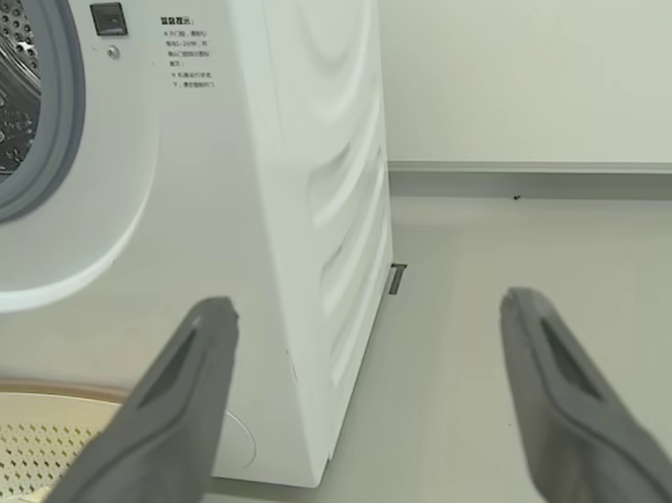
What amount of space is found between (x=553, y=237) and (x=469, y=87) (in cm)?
27.6

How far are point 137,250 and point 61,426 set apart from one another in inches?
9.42

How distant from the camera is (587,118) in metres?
1.06

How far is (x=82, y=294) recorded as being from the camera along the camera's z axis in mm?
585

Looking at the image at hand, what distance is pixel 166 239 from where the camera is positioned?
20.76 inches

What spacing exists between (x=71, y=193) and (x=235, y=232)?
14.7cm

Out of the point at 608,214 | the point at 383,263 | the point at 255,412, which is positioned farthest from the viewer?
the point at 608,214

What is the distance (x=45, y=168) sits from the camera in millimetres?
537

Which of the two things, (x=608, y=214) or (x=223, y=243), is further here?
(x=608, y=214)

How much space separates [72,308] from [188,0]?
0.30 meters

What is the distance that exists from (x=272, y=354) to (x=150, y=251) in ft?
0.43

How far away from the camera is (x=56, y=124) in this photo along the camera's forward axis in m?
0.51

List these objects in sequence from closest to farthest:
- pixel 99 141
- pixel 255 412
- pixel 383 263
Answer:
pixel 99 141 → pixel 255 412 → pixel 383 263

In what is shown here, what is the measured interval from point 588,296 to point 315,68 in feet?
1.80

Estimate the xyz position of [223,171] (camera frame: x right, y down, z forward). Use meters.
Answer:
(-0.079, -0.057, 0.480)

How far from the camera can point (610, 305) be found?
897 mm

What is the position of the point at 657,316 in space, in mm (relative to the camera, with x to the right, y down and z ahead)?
(422, 86, 867)

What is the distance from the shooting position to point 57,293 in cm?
59.7

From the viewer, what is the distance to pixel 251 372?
23.00 inches

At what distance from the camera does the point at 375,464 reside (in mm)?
710

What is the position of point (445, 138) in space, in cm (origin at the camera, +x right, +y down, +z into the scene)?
(18.6, -18.9, 112.3)

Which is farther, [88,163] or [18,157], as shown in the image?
[18,157]

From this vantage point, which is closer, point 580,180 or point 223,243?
point 223,243
